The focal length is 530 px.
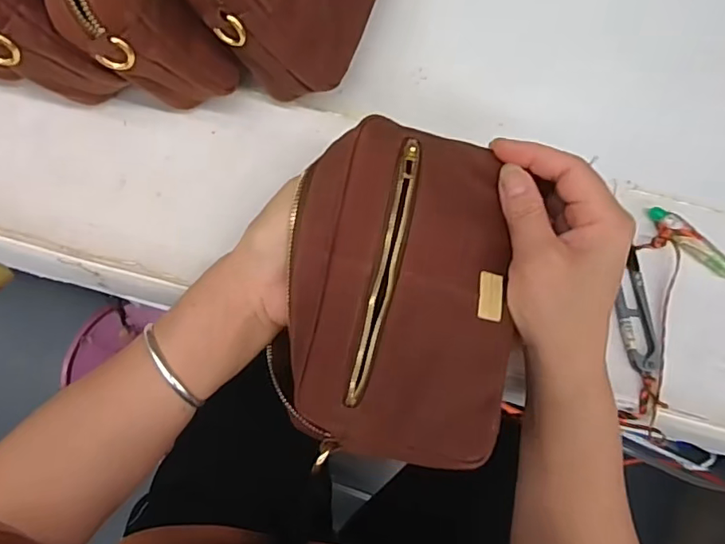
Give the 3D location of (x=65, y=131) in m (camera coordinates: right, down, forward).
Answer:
(-0.219, -0.103, 0.375)

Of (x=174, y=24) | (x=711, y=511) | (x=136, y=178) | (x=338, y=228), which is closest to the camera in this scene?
(x=338, y=228)

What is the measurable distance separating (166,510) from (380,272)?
0.368 m

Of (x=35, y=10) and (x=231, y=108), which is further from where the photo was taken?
(x=231, y=108)

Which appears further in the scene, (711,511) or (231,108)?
(711,511)

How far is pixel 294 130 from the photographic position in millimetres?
390

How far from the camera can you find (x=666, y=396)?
371 millimetres

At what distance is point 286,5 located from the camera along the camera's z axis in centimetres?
32.0

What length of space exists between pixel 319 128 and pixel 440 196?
0.128 meters

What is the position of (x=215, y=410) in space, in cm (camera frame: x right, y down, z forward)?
(-15.2, 14.2, 52.6)

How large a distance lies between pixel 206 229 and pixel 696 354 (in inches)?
13.49

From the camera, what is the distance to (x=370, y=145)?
0.303 meters

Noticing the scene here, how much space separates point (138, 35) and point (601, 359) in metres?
0.320

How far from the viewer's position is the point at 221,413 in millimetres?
527

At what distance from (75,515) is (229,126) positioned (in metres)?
0.276

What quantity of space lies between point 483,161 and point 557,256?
0.075m

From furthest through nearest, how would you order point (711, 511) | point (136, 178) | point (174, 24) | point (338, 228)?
1. point (711, 511)
2. point (136, 178)
3. point (174, 24)
4. point (338, 228)

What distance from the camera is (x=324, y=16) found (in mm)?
335

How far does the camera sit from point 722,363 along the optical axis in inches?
15.15

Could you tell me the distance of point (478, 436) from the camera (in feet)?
0.971

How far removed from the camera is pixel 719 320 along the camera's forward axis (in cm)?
38.9

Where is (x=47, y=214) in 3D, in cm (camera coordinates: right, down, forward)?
(-21.9, -4.0, 35.1)
